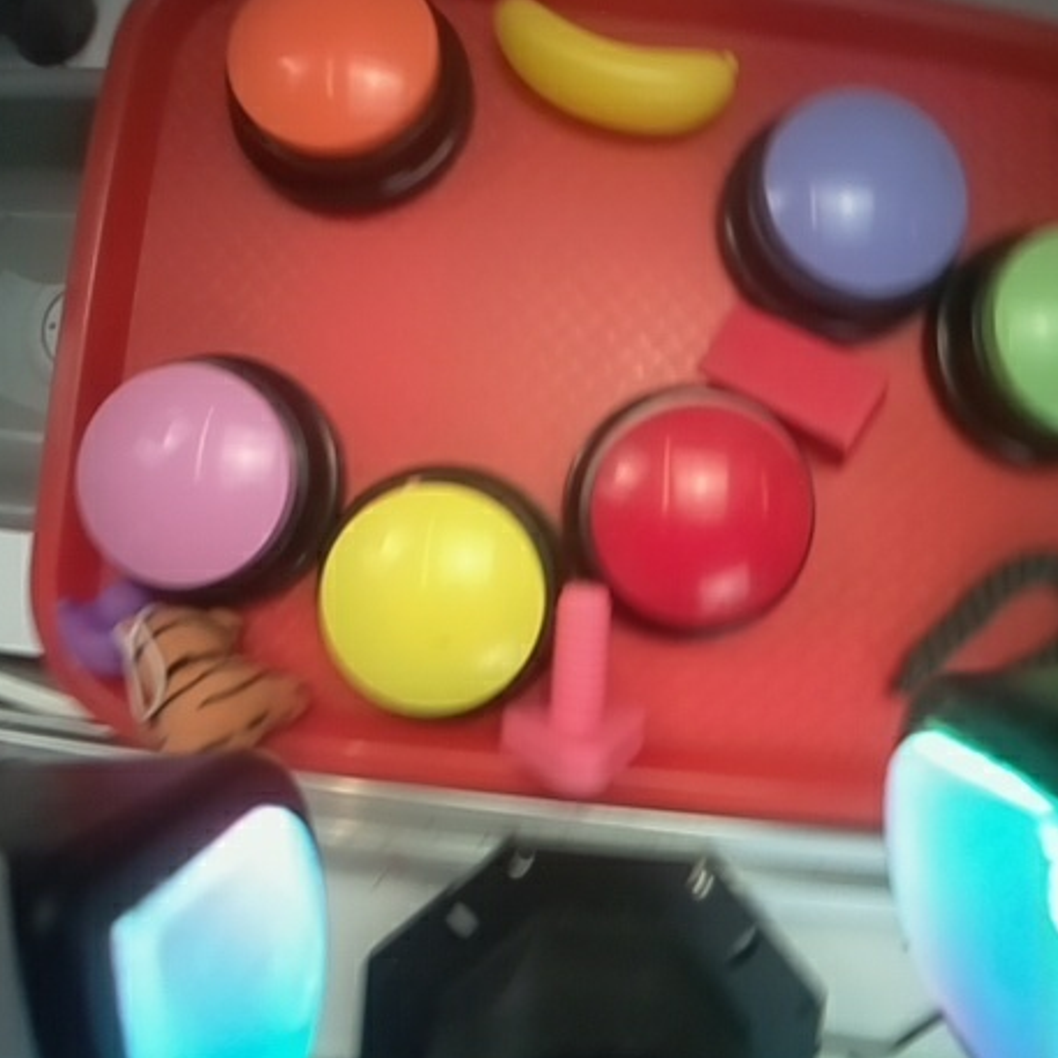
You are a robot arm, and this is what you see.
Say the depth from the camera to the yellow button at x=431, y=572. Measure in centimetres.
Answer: 23.9 centimetres.
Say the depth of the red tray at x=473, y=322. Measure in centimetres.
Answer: 27.0 centimetres.
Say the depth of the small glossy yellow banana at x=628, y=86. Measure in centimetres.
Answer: 25.9 centimetres.
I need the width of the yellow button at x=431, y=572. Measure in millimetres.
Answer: 75 millimetres.
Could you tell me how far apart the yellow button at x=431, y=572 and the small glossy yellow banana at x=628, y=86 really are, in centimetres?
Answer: 17.9 centimetres.
